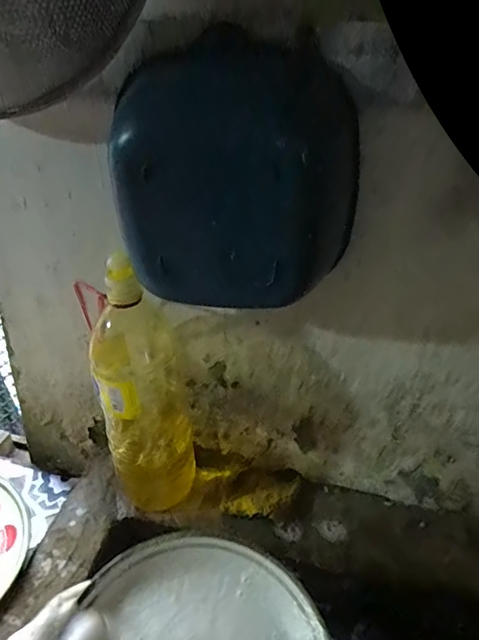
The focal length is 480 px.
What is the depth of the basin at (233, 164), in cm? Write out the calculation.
Opposite edges: (233, 24), (233, 308)
True size ≈ 22.1 cm
Apparent size = 308 − 24 = 284 px
Distance = focal length × true size / apparent size = 480 × 22.1 / 284 = 37.4 cm
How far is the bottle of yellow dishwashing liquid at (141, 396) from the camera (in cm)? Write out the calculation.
Opposite edges: (109, 257), (168, 510)
True size ≈ 27.2 cm
Apparent size = √((168 − 109)² + (510 − 257)²) = 260 px
Distance = focal length × true size / apparent size = 480 × 27.2 / 260 = 50.2 cm
